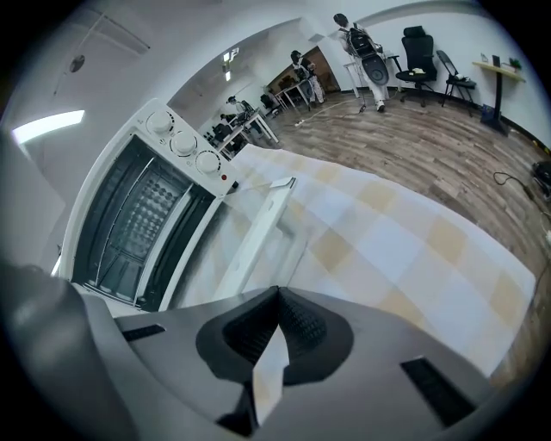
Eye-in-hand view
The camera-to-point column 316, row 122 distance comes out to 2104mm.
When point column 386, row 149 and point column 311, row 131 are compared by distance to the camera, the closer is point column 386, row 149.
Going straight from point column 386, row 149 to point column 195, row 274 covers 1663mm.
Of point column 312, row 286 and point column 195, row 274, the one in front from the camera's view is point column 312, row 286.
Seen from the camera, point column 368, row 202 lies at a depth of 117mm.
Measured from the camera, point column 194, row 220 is 242mm away.
